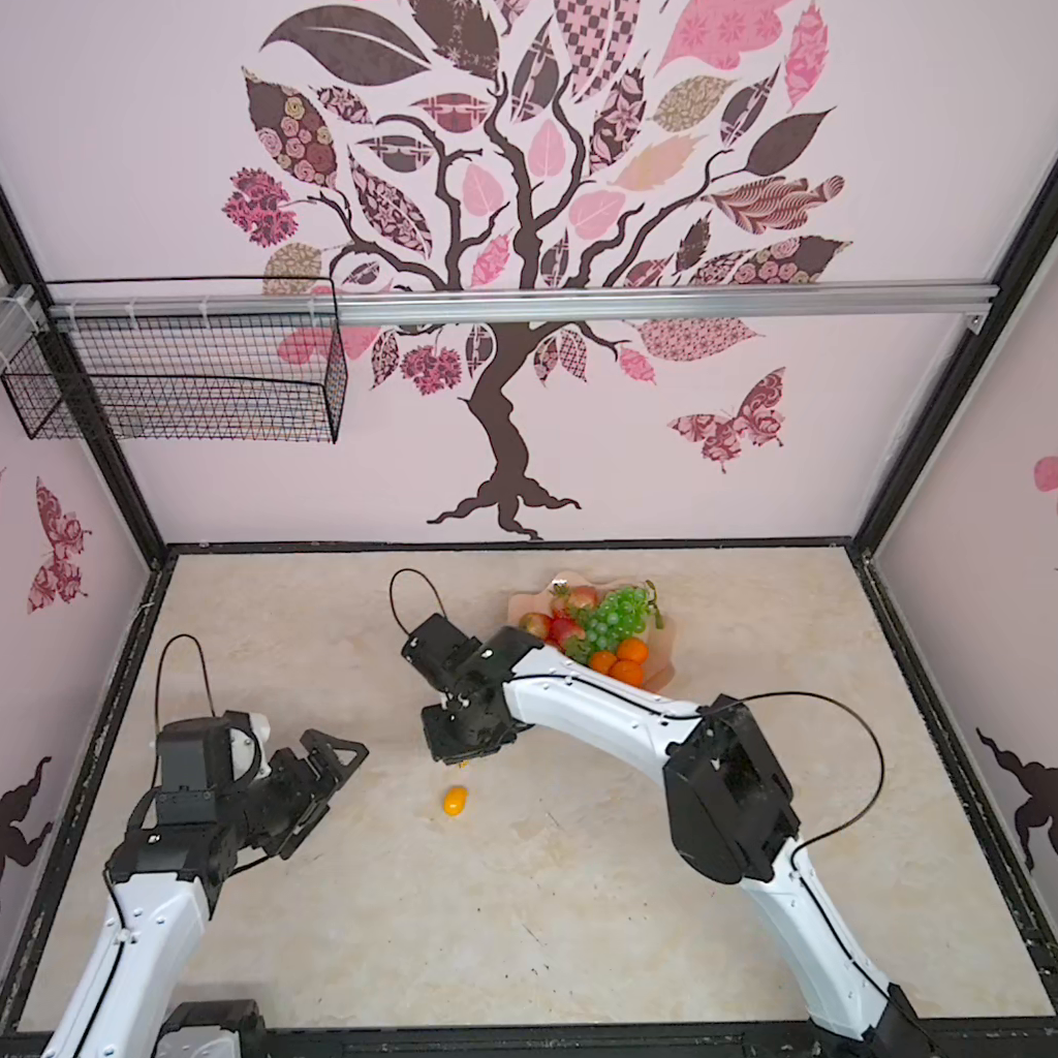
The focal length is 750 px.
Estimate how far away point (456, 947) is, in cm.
84.4
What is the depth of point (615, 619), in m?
1.038
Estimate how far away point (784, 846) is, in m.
0.611
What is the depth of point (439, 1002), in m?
0.808
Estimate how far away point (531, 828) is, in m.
0.930
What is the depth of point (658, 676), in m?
1.030
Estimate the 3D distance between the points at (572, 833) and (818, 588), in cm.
57.9
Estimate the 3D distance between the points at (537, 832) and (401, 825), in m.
0.169
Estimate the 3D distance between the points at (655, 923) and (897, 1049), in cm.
26.6
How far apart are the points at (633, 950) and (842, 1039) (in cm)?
23.5
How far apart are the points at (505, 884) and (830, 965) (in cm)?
37.0
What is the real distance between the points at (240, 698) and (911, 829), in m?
0.897
